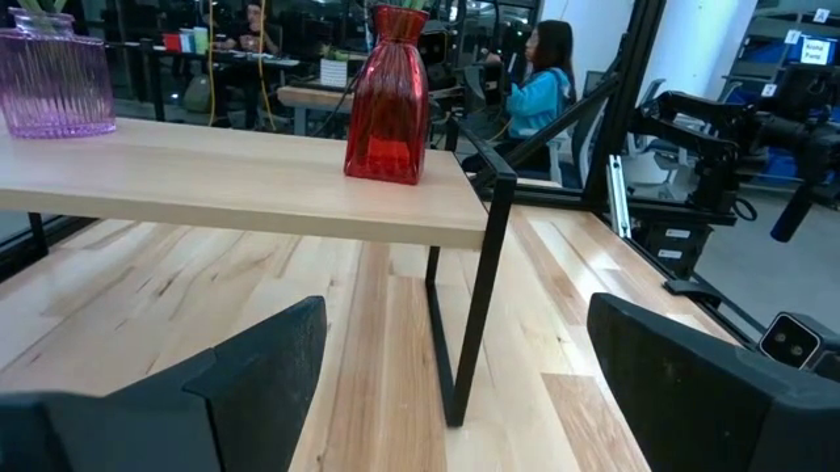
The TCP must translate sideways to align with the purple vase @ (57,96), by 26.4 cm left.
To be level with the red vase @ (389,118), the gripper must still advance 19.9 cm.
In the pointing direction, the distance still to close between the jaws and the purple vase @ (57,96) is 21.0 cm.
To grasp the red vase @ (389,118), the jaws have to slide left.
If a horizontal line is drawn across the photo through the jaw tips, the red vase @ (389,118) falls above it.
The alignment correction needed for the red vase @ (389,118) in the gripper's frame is 3.3 cm left and 3.5 cm up.
